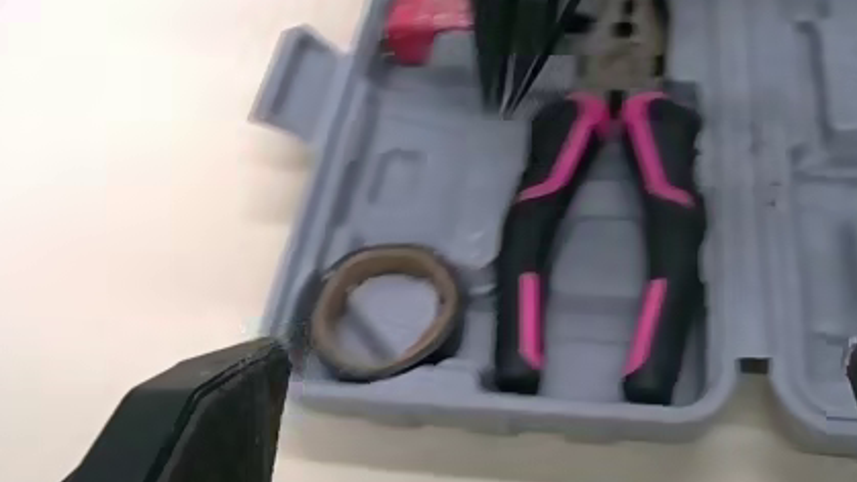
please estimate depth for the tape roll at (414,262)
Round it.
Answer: 22 cm.
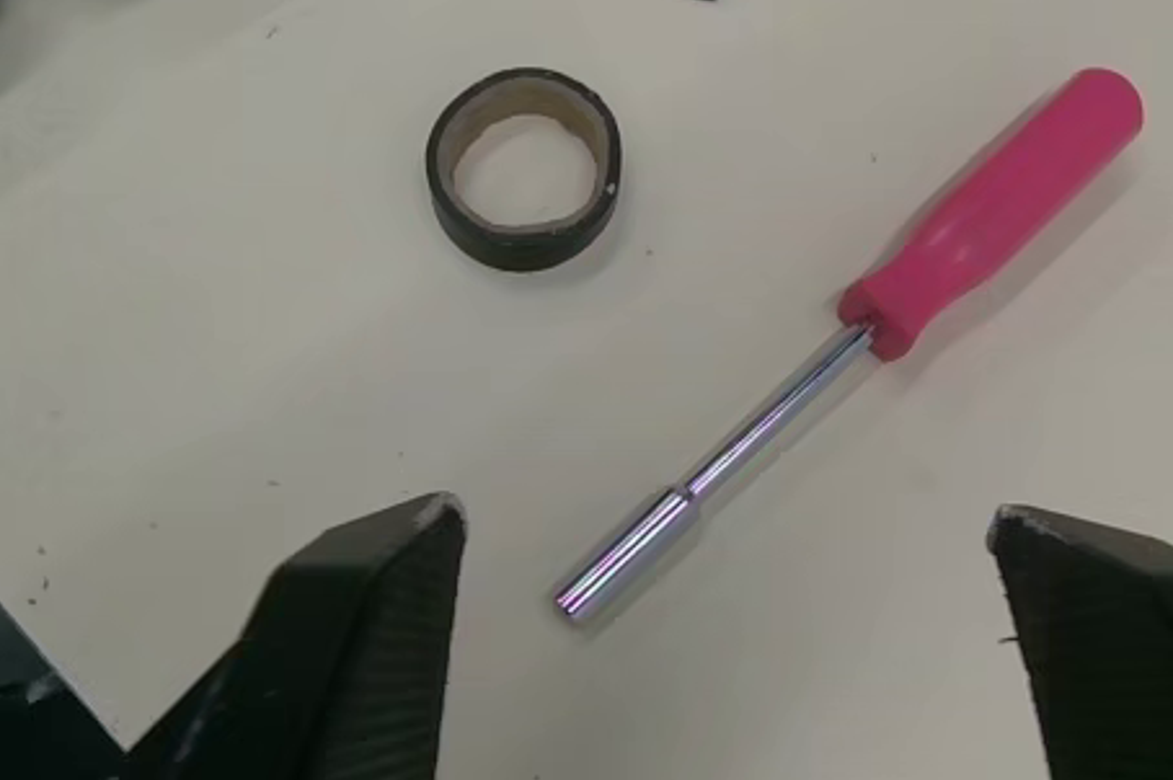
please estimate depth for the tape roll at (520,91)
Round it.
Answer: 22 cm.
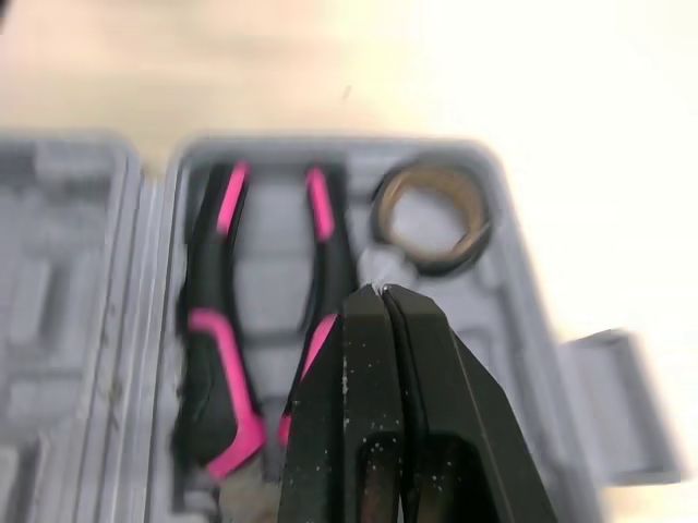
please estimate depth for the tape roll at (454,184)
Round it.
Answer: 16 cm.
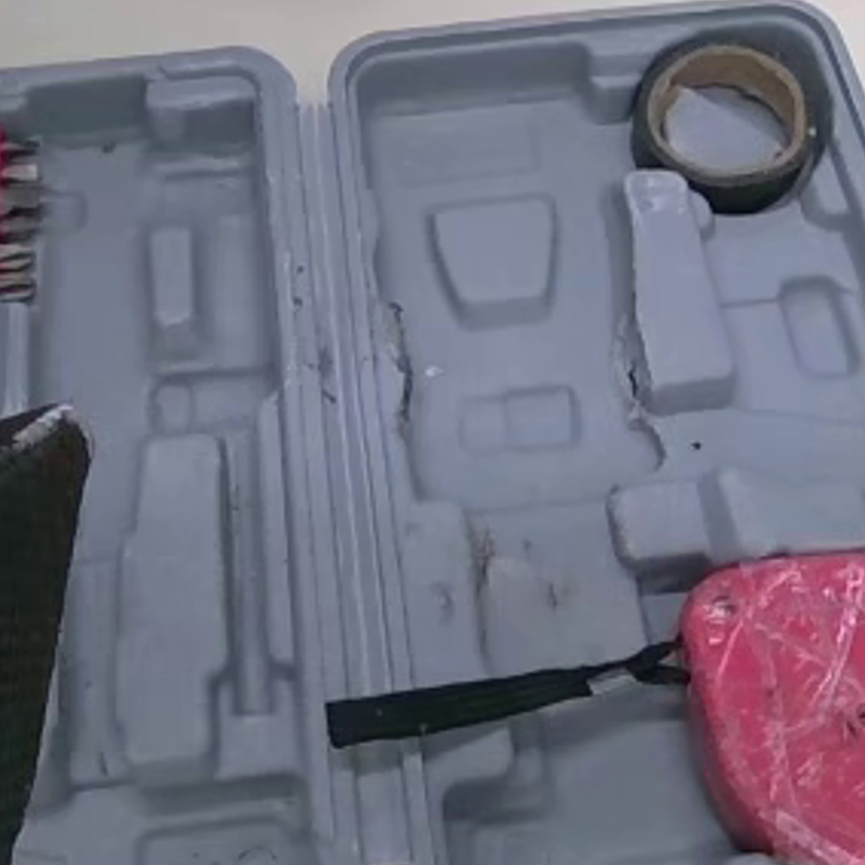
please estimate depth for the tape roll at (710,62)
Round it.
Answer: 28 cm.
